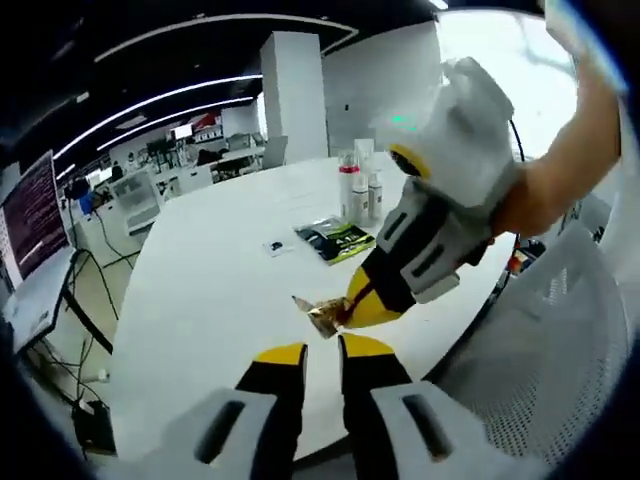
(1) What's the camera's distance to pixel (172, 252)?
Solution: 42.9 centimetres.
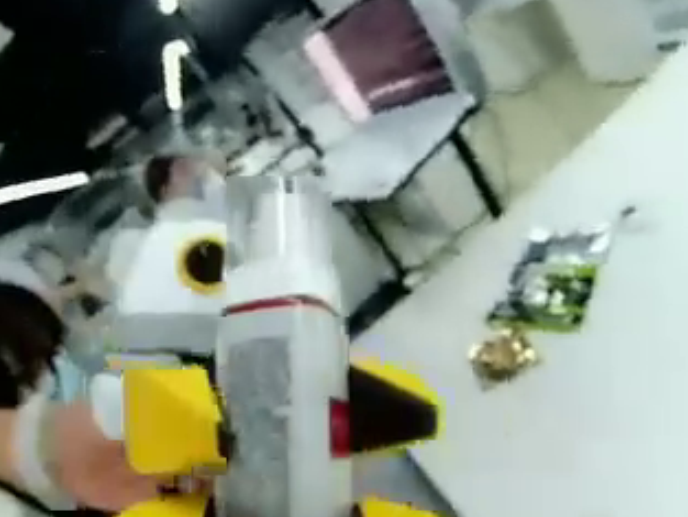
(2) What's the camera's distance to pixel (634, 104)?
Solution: 66.2 centimetres.
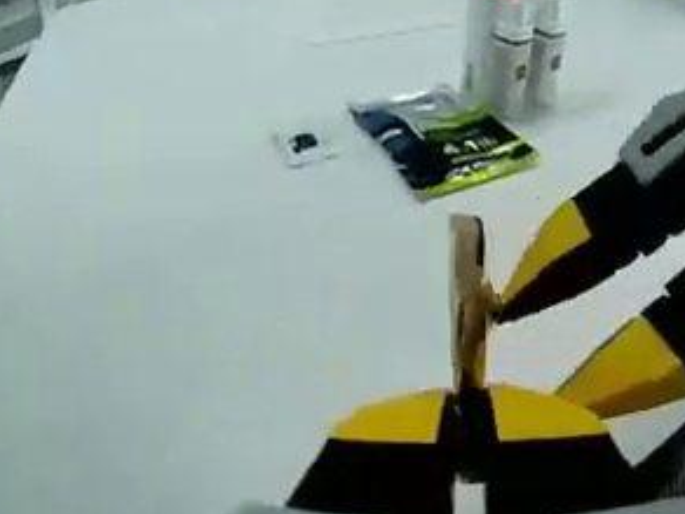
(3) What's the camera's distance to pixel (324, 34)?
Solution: 62.8 centimetres.
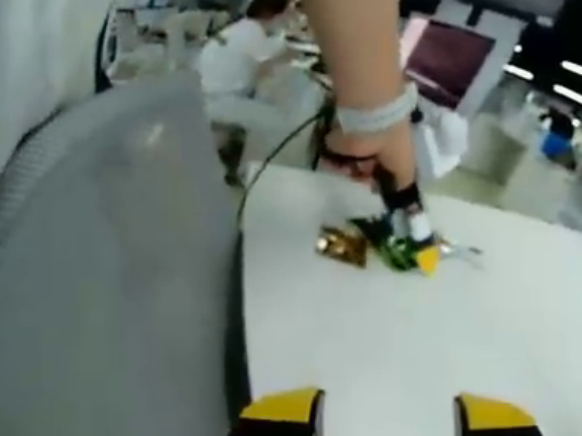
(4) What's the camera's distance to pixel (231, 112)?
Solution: 170.4 centimetres.
